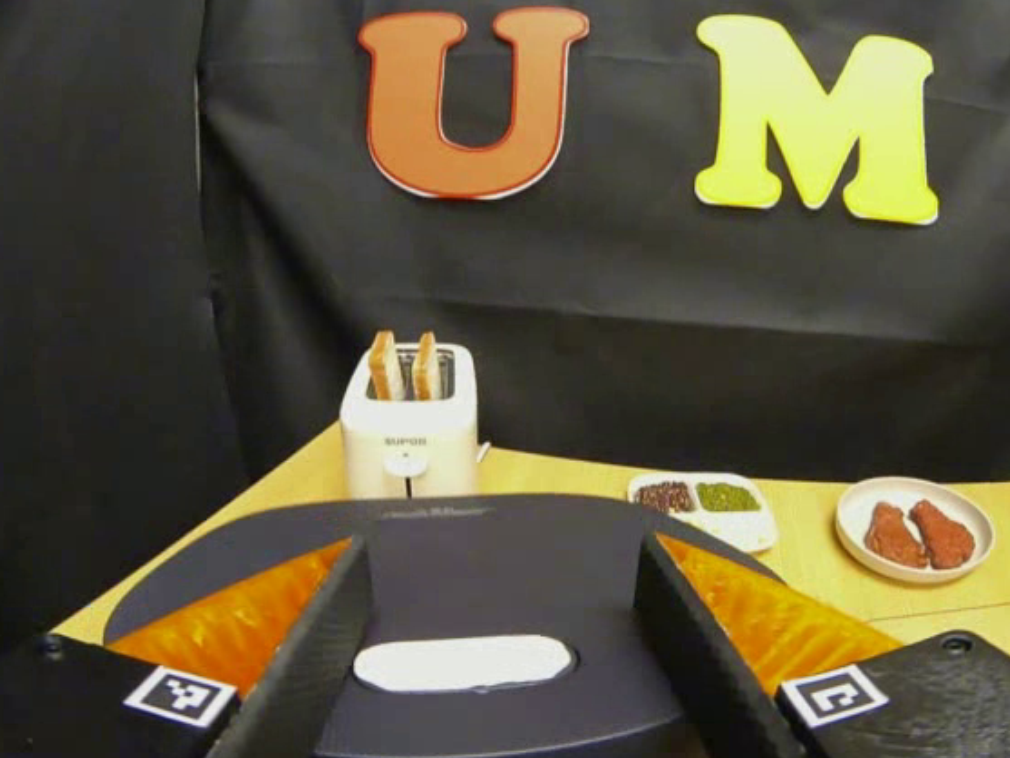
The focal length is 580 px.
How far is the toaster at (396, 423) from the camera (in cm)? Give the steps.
True size ~ 11.5 cm
Edges: (342, 427), (477, 418)
Size in the image = sqrt((477 - 342)**2 + (427 - 418)**2) = 135 px
Distance = focal length * true size / size in the image = 580 * 11.5 / 135 = 49.4 cm
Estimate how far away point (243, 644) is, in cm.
8.7
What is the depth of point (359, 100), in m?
0.71
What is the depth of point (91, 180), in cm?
59.8
